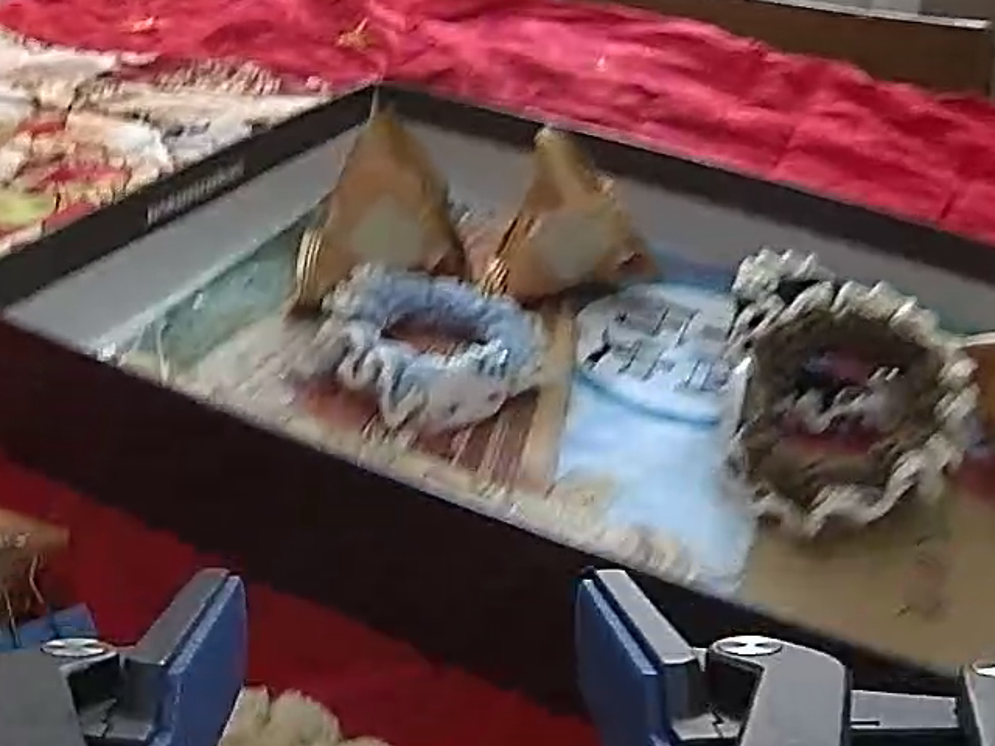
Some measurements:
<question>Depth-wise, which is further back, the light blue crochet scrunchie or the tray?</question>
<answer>The light blue crochet scrunchie</answer>
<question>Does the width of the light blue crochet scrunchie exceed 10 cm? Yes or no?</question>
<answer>No</answer>
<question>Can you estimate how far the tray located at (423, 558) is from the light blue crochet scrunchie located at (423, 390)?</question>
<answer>7.5 cm</answer>
